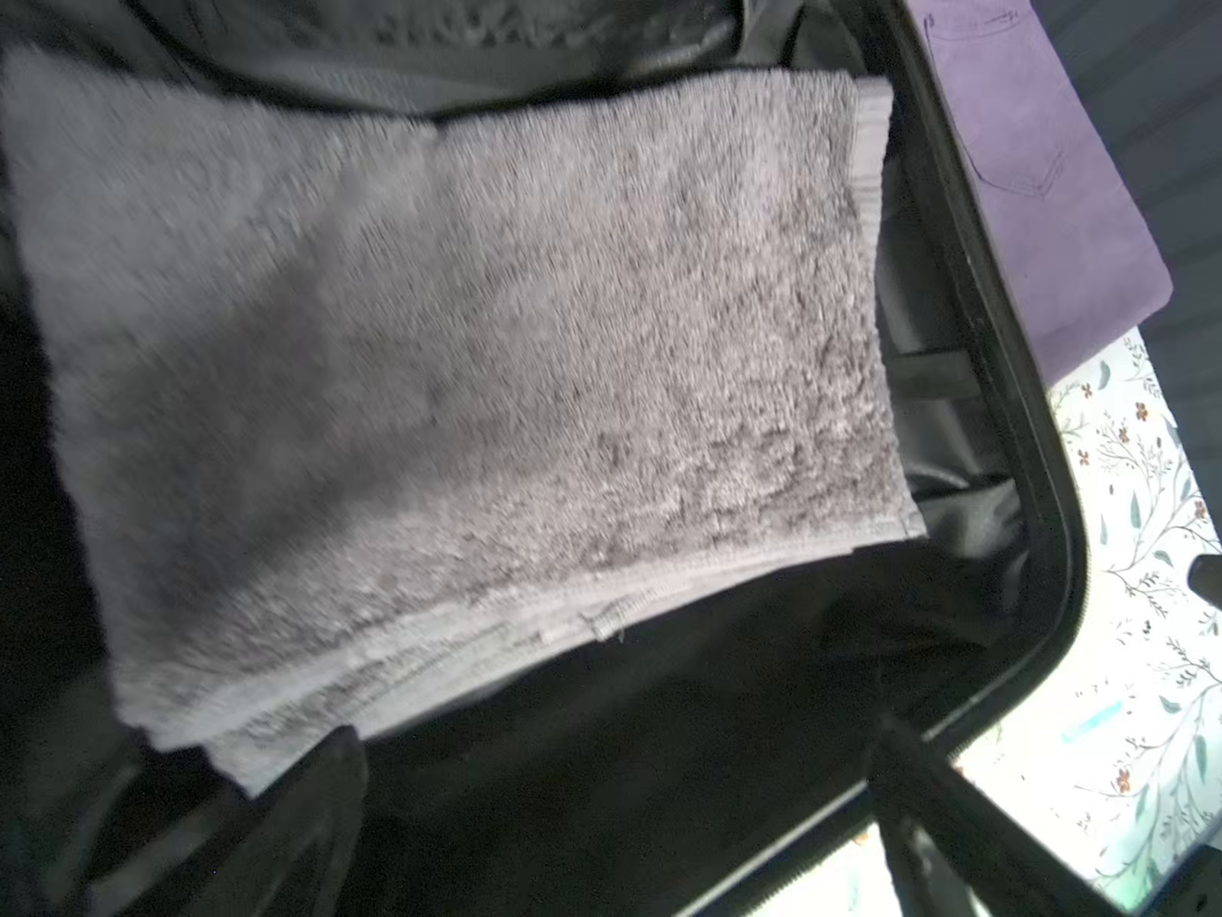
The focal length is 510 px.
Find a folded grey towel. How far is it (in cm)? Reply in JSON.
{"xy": [453, 380], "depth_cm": 19.4}
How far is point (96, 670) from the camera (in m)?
0.135
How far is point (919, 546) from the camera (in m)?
0.267
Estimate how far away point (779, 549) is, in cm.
22.5
